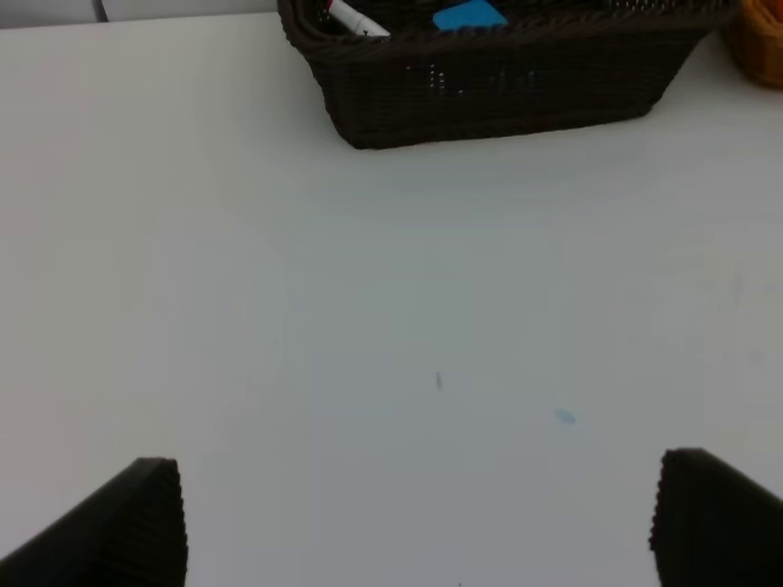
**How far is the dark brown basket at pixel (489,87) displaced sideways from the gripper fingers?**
right 5.7 centimeters

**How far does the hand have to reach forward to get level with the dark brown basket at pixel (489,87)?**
about 38.8 centimeters

